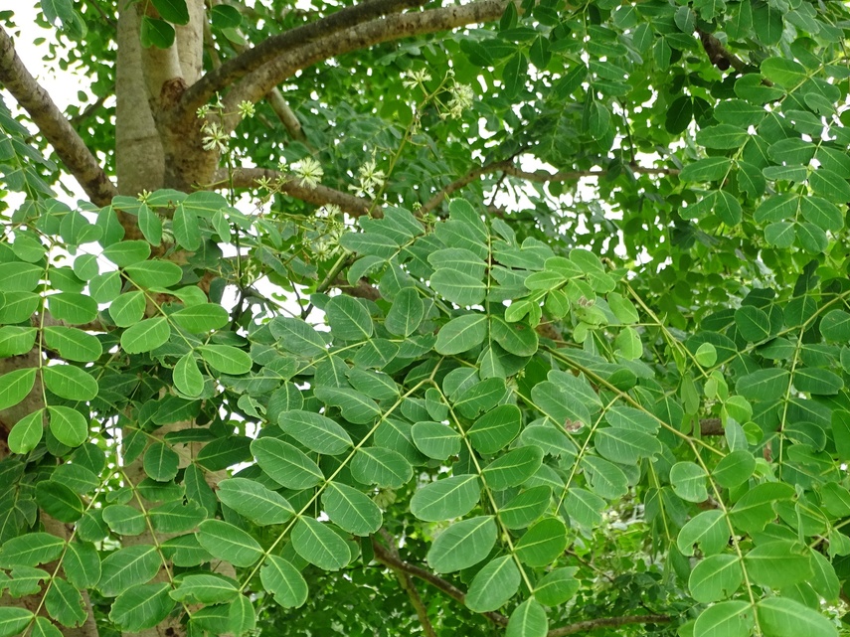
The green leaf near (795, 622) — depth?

25.4in

